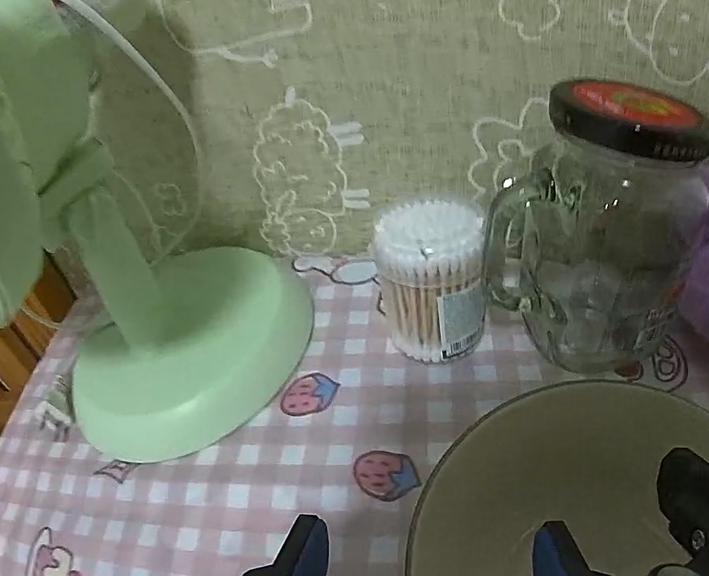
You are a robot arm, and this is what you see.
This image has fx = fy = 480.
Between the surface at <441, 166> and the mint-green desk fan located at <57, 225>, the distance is 0.220m.
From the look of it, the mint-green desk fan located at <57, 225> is 0.201m from the camera.
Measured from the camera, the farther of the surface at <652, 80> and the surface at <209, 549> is the surface at <652, 80>.
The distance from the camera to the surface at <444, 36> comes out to 0.239m.
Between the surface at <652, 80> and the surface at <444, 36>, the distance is 0.120m.
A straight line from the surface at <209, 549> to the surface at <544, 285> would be 0.200m long.
